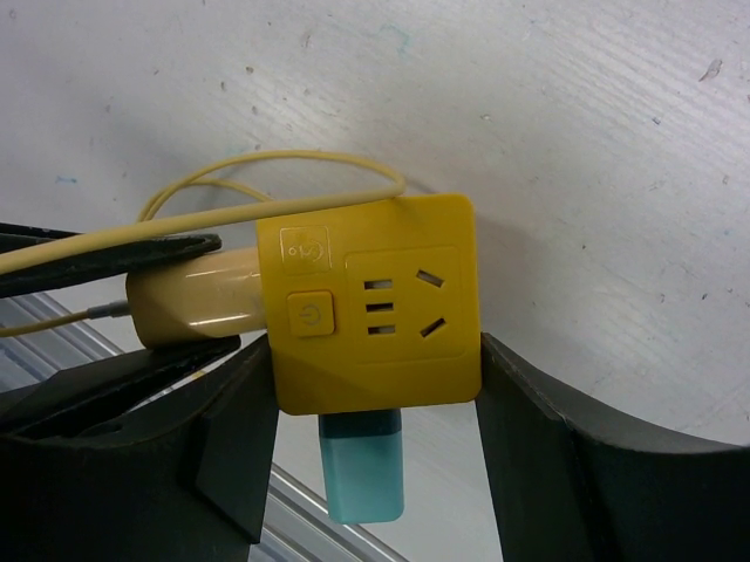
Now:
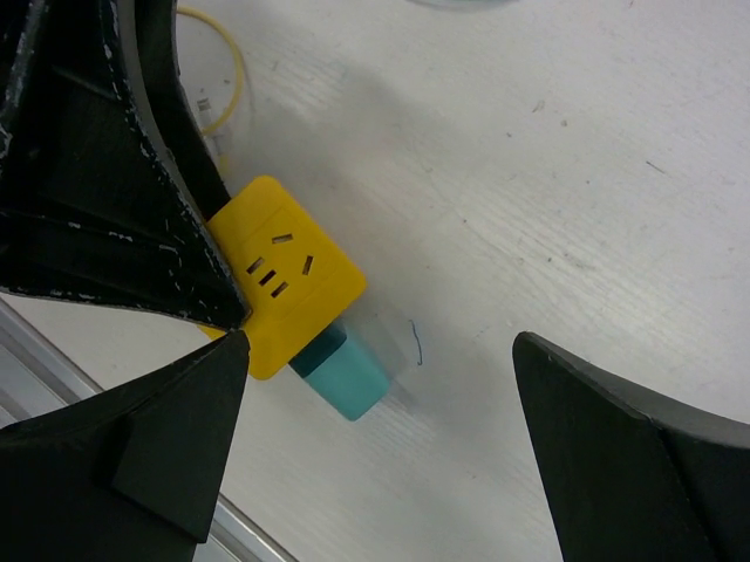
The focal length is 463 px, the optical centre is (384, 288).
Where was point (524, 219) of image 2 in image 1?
[670, 244]
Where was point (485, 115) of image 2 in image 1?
[620, 92]
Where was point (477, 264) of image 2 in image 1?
[599, 300]
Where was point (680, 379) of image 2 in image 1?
out of view
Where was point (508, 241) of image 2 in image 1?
[644, 273]
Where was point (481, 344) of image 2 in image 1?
[600, 391]
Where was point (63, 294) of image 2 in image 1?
moved
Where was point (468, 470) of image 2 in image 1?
hidden
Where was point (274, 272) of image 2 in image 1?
moved
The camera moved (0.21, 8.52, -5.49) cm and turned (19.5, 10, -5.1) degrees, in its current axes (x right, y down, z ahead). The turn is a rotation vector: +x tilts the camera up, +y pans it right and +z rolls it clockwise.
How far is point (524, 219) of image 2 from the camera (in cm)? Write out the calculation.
Same point in image 1: (670, 244)
Lens distortion: small
With the camera's turn undone = (670, 244) rotated by (-19.5, -10, 5.1) degrees = (571, 422)
Shift in y = 422 - 219 = 203 px
Pixels from centre = 422 - 288 = 134 px
Depth = (focal length × move down - pixels from centre × move ahead) / shift = (463 × 8.52 - 134 × (-5.49)) / 203 = (3944.76 - (-735.66)) / 203 = 4680.42 / 203 = 23.1 cm
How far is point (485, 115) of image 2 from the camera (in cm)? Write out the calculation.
Same point in image 1: (620, 92)
Lens distortion: small
With the camera's turn undone = (620, 92) rotated by (-19.5, -10, 5.1) degrees = (521, 282)
Shift in y = 282 - 115 = 167 px
Pixels from centre = 282 - 288 = -6 px
Depth = (focal length × move down - pixels from centre × move ahead) / shift = (463 × 8.52 - (-6) × (-5.49)) / 167 = (3944.76 - 32.94) / 167 = 3911.82 / 167 = 23.4 cm
